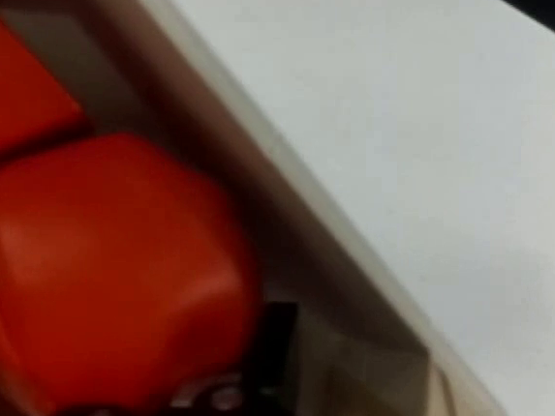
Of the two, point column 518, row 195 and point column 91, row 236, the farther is point column 518, row 195.
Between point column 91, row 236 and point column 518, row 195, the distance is 0.112m.
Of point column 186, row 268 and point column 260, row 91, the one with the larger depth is point column 260, row 91.
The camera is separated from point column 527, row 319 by 0.182m.
